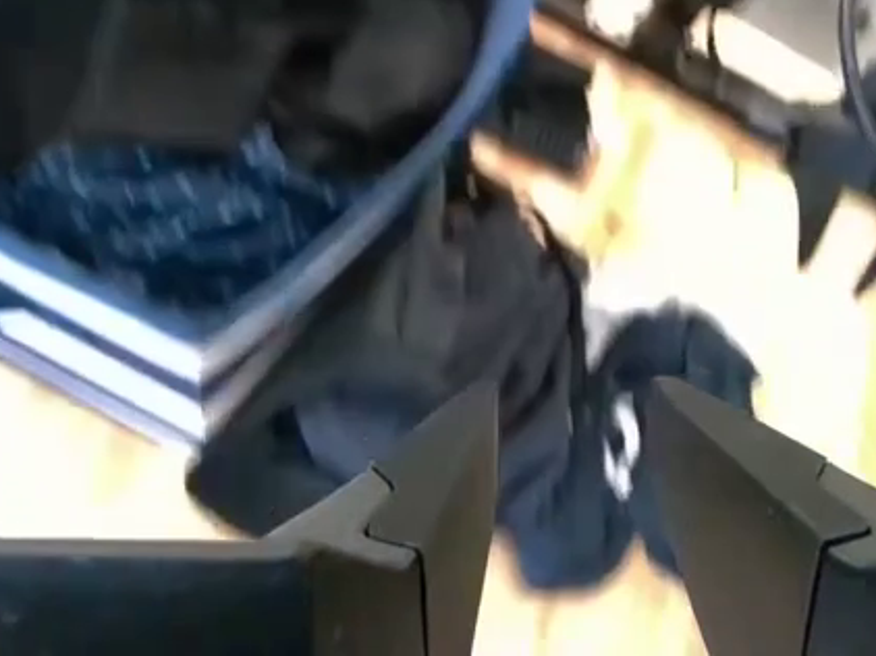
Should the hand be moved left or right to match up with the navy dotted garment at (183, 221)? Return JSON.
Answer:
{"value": "left"}
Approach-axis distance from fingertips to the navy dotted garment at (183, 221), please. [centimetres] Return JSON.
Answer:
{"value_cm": 19.1}
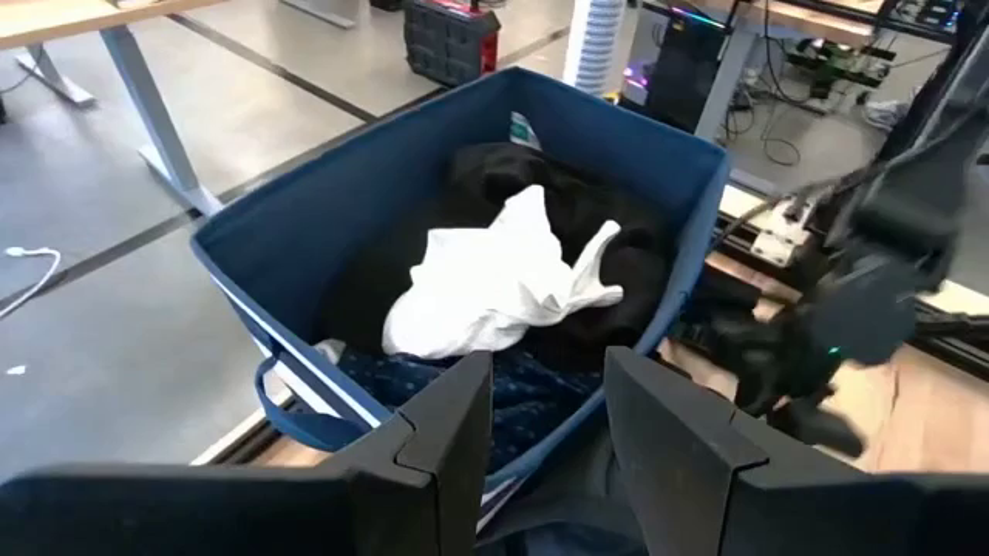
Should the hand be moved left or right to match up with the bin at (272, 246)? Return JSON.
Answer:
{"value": "left"}
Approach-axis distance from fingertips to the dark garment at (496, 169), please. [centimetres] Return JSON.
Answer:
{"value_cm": 37.4}
